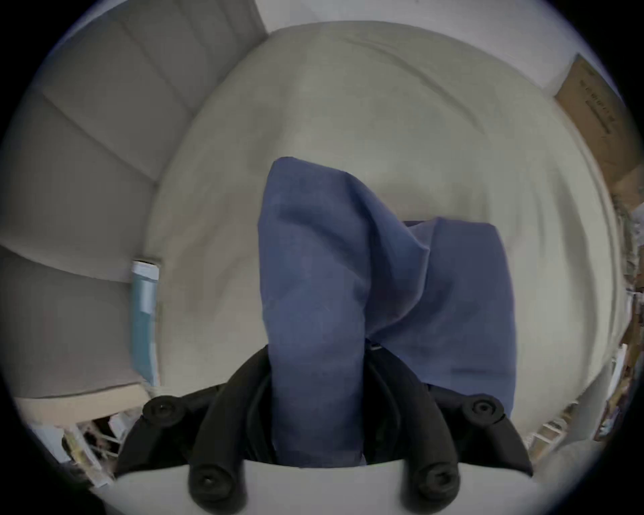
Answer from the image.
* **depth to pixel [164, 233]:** 191 millimeters
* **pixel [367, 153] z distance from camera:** 162 millimeters
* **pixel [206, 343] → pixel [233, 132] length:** 259 millimeters
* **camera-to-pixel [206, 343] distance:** 150 millimeters
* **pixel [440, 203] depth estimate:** 141 millimeters
